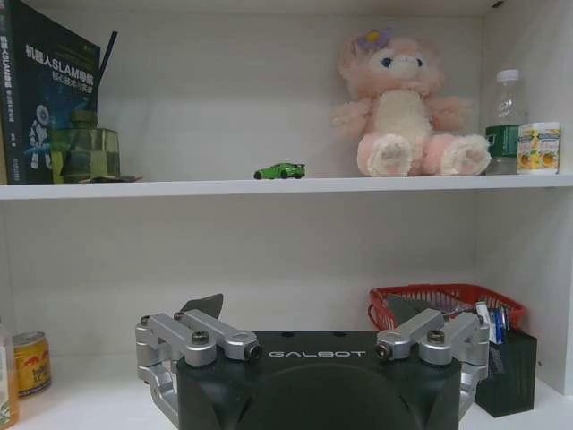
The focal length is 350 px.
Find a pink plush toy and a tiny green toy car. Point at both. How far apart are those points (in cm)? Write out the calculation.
Pink plush toy: at (395, 76), depth ≈ 59.5 cm
Tiny green toy car: at (283, 170), depth ≈ 50.8 cm
Gap across the image ≈ 25.5 cm
Depth gap = 59.5 - 50.8 = 8.7 cm
Straight-line distance = √(gap across the image² + depth gap²) = √(25.5² + 8.7²) = 26.9 cm
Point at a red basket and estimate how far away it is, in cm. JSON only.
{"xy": [446, 296], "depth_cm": 76.4}
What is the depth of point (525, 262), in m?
0.624
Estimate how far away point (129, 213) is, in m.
0.700
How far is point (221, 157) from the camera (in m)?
0.702
